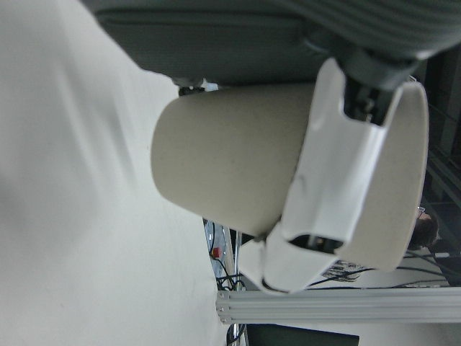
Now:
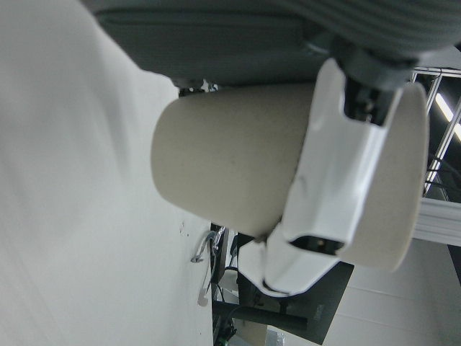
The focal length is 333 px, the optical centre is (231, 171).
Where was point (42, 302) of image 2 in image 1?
out of view
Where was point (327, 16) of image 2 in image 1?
on the gripper
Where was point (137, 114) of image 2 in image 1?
[174, 314]
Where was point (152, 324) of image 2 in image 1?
out of view
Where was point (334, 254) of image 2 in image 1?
on the gripper
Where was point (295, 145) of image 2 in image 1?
moved
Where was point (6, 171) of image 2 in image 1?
out of view
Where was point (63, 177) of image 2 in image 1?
out of view
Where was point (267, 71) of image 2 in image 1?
on the gripper
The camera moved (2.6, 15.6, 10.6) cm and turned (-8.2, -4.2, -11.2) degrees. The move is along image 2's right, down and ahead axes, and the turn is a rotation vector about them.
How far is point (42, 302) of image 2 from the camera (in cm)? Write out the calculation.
Same point in image 1: out of view, so can't triangulate
Depth ≈ 23.3 cm
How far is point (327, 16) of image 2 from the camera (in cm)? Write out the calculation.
Same point in image 1: it moves with the camera, so can't triangulate
Depth ≈ 5.9 cm
